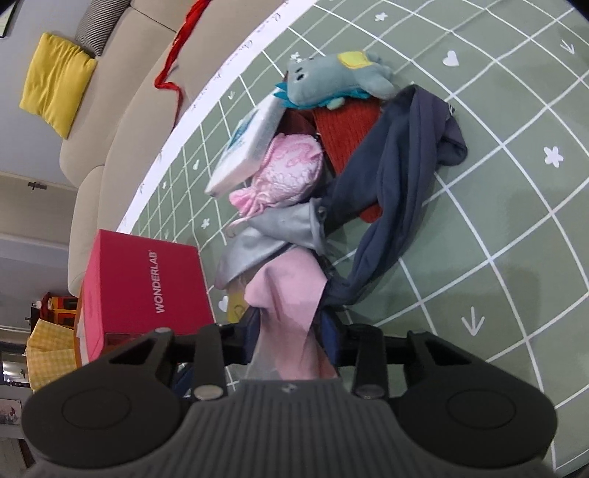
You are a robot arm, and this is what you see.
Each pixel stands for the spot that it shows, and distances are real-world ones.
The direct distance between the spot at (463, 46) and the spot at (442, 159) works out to 10.6 cm.
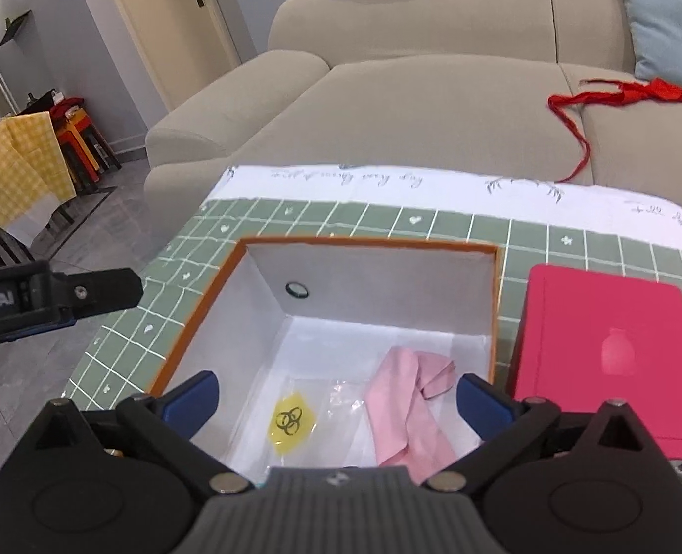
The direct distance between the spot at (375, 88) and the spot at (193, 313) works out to 75.7 cm.
